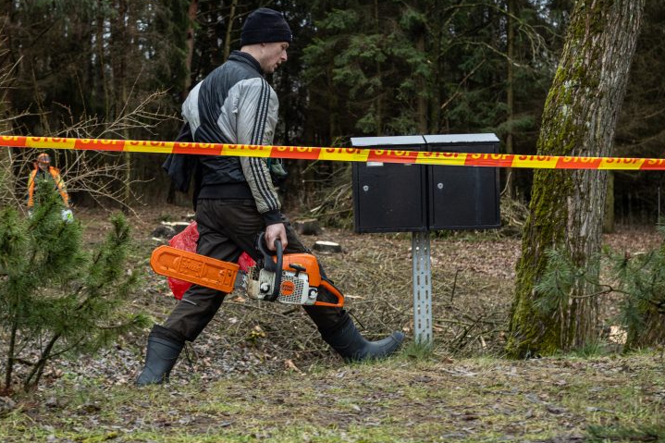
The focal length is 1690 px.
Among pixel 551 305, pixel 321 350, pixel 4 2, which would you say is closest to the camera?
pixel 551 305

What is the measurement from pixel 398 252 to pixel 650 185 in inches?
1037

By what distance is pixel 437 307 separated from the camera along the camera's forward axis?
18.9 meters

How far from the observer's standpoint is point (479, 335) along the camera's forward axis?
15388mm

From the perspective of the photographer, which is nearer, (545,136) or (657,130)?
(545,136)

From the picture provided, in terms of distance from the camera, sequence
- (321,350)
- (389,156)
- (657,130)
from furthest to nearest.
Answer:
(657,130)
(321,350)
(389,156)

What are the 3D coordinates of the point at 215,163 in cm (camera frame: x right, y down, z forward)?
(-72, -36, 1034)

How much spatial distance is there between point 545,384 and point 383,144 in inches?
156

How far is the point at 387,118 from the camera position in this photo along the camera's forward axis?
4930cm

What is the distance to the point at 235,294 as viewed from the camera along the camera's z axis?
59.9ft

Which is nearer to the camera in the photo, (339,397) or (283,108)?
(339,397)

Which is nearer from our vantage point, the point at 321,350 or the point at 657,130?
the point at 321,350

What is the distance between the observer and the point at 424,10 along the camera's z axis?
44.8m

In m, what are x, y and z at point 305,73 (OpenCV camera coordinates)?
(-0.77, -4.24, 48.39)

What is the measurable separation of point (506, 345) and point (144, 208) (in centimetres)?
2871

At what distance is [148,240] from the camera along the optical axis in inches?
998

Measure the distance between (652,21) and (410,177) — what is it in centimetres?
3091

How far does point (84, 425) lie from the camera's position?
7.51 meters

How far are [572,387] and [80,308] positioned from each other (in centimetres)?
261

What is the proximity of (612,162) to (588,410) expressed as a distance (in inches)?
147

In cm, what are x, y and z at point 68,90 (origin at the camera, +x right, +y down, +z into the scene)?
(-624, -311, 3984)

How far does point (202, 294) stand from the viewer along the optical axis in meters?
10.6

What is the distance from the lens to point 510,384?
913cm
